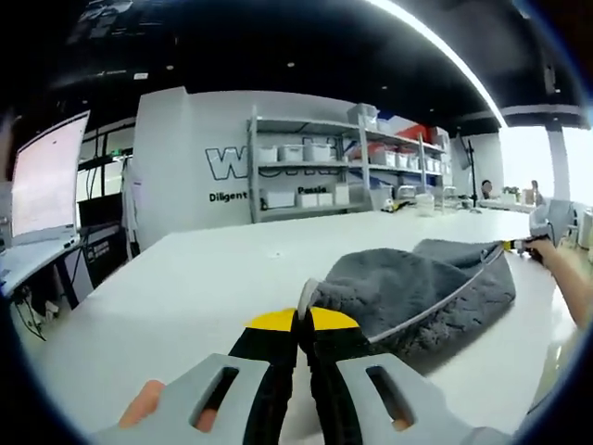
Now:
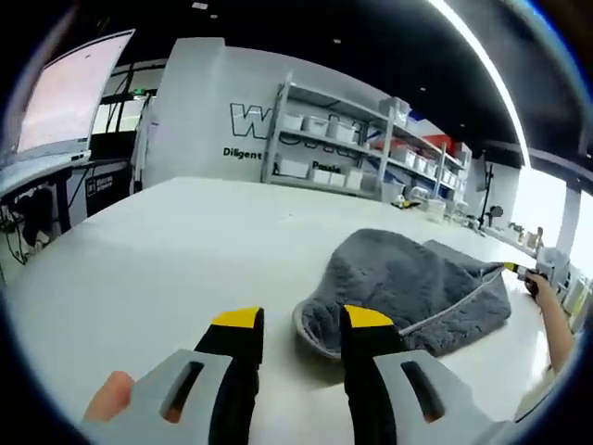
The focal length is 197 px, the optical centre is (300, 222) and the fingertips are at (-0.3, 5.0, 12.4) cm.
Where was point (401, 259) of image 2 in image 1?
[387, 274]
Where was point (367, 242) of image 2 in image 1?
[352, 265]
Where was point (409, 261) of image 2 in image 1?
[395, 275]
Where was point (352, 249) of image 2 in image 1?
[338, 277]
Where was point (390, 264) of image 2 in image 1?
[377, 282]
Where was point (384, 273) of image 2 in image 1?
[369, 294]
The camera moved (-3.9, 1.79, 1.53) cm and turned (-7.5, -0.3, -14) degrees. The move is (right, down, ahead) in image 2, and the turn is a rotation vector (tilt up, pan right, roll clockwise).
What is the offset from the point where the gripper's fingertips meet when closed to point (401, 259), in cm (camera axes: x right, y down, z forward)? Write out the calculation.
Same point in image 1: (387, 274)
Lens distortion: too large to triangulate
Estimated depth ≈ 28.7 cm
Right of the camera ≈ 16.5 cm
Down from the camera ≈ 6.0 cm
Offset = (right, down, depth) - fingertips = (16.5, 6.0, 28.7) - (-0.3, 5.0, 12.4) = (16.8, 1.0, 16.3) cm
Would closing now pinch that exact spot? no
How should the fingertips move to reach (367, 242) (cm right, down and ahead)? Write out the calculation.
Same point in image 1: (352, 265)
Lens distortion: small
Without the rotation = (352, 265) rotated by (7.5, 0.3, 14) degrees = (343, 250)
Shift in x = 343 - 367 = -24 px
Pixels from centre = 343 - 300 = 43 px
Depth = (focal length × move right - pixels from centre × move ahead) / shift = (197 × (-3.9) - 43 × 1.53) / (-24) = (-768.3 - 65.79) / (-24) = -834.09 / (-24) = 34.8 cm
Right of the camera ≈ 12.4 cm
Down from the camera ≈ 3.7 cm
Offset = (right, down, depth) - fingertips = (12.4, 3.7, 34.8) - (-0.3, 5.0, 12.4) = (12.7, -1.3, 22.4) cm
Would closing now pinch that exact spot? no
